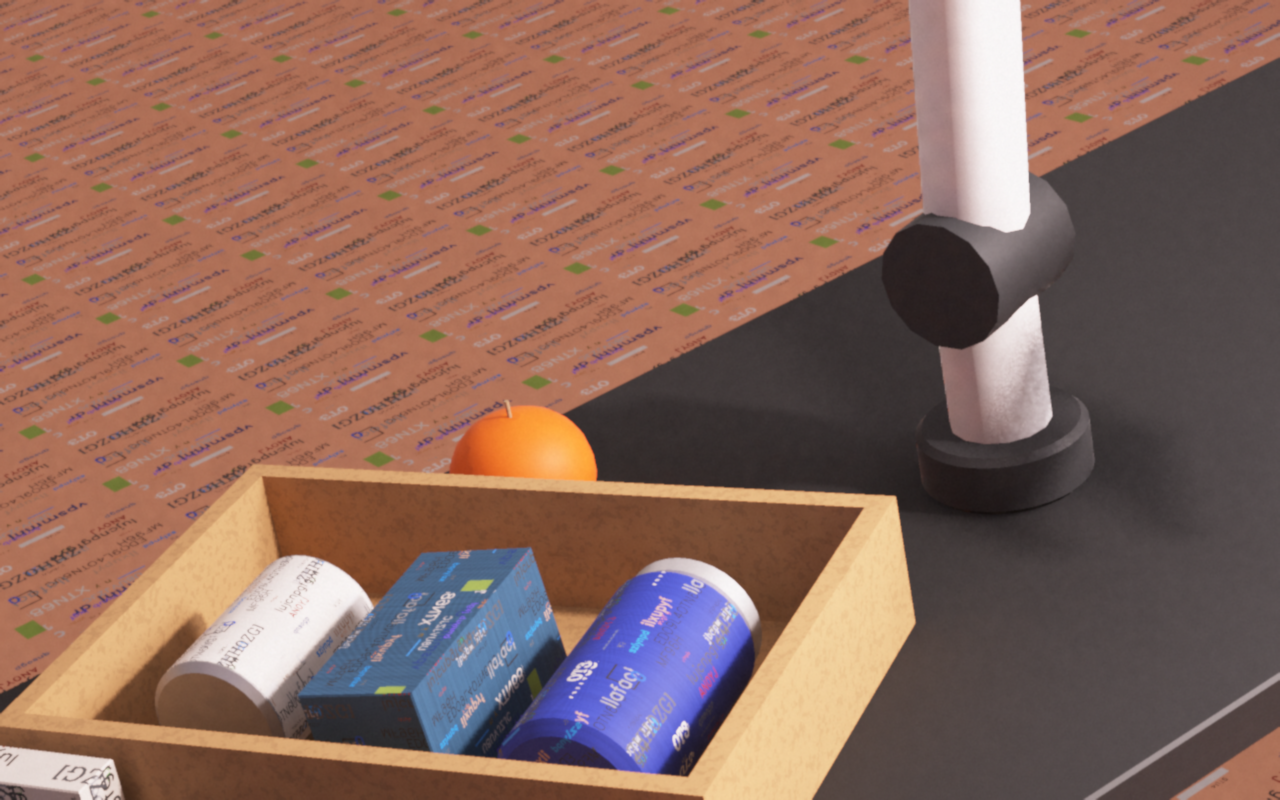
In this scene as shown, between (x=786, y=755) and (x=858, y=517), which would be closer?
(x=786, y=755)

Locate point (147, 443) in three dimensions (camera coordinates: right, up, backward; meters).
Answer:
(-0.585, -0.052, -3.435)

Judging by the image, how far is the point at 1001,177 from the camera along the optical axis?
149.8 centimetres

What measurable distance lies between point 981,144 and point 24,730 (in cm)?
56.2

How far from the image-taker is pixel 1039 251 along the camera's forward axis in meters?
1.528

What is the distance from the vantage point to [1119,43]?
13.266ft

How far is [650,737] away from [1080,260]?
63.8 centimetres

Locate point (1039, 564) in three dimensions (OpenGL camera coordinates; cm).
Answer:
(20.9, -8.6, -151.6)

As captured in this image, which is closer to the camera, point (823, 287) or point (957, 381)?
point (957, 381)

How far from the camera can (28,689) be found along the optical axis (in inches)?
56.37

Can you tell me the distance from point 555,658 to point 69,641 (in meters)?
1.680

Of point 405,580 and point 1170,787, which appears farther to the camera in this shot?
point 405,580

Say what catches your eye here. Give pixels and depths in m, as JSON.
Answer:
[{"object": "can", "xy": [264, 652], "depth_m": 1.433}, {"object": "jar", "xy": [646, 676], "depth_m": 1.340}]

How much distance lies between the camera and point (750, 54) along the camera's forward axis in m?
4.267

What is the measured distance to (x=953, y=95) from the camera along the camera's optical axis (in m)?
1.475

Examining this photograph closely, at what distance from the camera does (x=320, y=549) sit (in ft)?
5.273

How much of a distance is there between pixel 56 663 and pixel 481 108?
2.869 meters

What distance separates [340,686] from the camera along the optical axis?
1.363 metres
